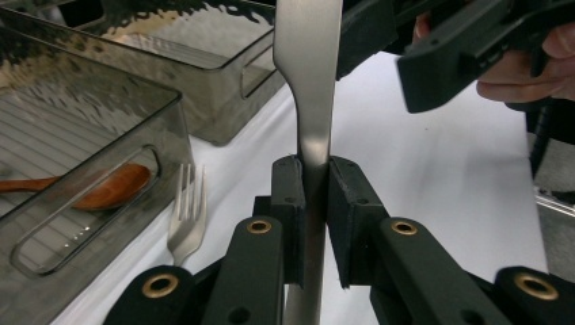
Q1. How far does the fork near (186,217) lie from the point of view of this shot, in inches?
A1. 8.1 in

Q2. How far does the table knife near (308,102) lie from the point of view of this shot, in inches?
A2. 3.8 in

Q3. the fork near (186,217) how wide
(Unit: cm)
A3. 2.3 cm

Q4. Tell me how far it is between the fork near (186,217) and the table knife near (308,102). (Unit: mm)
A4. 147 mm

